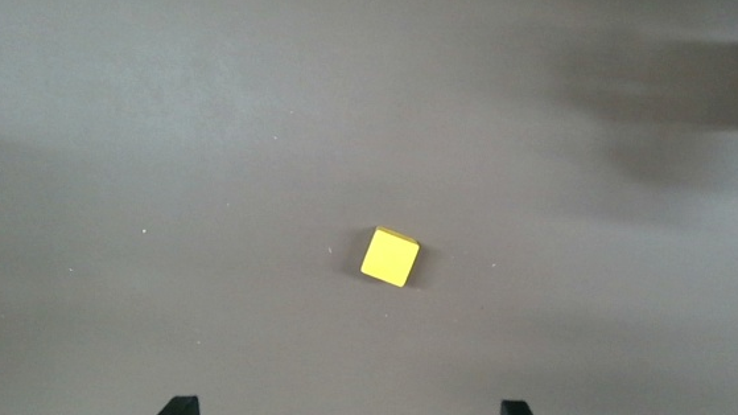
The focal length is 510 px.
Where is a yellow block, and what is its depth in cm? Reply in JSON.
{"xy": [392, 251], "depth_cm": 55.0}
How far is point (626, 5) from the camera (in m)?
0.567
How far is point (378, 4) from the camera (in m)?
0.572
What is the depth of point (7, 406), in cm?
62.3
